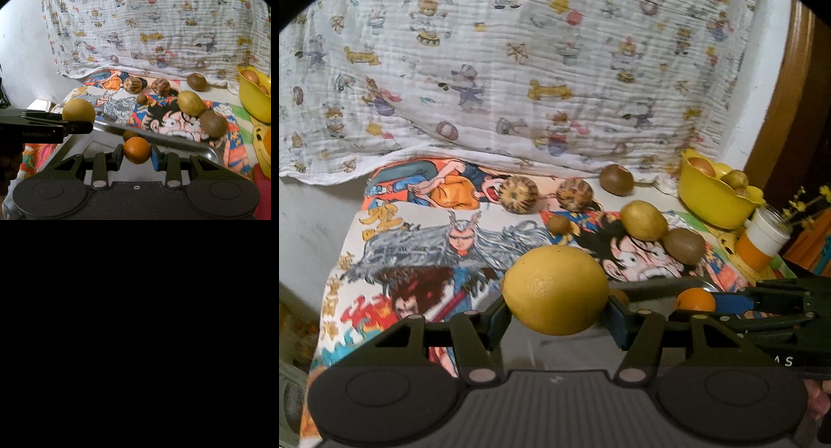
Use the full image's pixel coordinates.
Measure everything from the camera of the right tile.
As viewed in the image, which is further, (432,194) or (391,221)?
(432,194)

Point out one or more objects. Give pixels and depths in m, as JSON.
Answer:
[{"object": "cartoon cloth", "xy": [417, 238], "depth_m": 0.254}, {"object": "large yellow lemon", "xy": [555, 290], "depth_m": 0.124}, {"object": "yellow bowl", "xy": [717, 204], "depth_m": 0.404}, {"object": "yellow-green fruit", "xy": [644, 220], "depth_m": 0.333}, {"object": "patterned white blanket", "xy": [521, 86], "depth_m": 0.322}]

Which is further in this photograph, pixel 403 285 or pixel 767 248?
pixel 767 248

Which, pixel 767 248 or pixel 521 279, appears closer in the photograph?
pixel 521 279

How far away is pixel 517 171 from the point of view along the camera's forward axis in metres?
0.409

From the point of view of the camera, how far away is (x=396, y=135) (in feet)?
1.083

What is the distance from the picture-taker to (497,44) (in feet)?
0.888

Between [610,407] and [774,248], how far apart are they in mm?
464

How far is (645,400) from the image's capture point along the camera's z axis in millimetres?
49

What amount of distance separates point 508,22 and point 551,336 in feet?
1.277

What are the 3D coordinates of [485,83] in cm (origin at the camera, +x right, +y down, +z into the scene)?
(-10.3, -22.2, 30.5)

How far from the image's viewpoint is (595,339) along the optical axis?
21.6cm

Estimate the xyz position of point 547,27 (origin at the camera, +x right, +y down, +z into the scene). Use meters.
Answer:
(-0.015, -0.302, 0.271)

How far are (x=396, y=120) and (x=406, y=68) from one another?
9.1 centimetres

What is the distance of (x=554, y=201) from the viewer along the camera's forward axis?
1.294 ft

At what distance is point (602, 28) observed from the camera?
0.951 feet

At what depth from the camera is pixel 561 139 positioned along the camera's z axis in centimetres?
39.7

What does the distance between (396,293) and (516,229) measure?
166 mm
